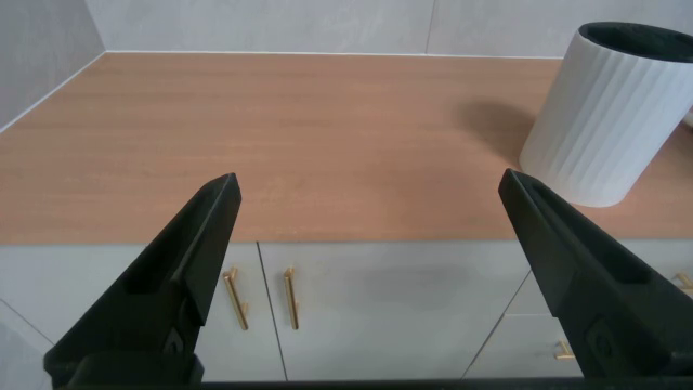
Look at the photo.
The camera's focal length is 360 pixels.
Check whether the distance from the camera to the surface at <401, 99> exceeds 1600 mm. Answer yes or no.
no
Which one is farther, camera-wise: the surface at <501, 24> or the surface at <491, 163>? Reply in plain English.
That would be the surface at <501, 24>.
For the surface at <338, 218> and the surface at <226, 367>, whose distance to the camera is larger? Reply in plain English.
The surface at <226, 367> is further away.
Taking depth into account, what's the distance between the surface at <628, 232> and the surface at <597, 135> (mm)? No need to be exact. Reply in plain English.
approx 132 mm
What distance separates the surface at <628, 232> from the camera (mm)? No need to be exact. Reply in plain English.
About 442 mm.
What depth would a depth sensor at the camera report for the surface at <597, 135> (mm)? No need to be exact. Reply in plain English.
Approximately 426 mm.
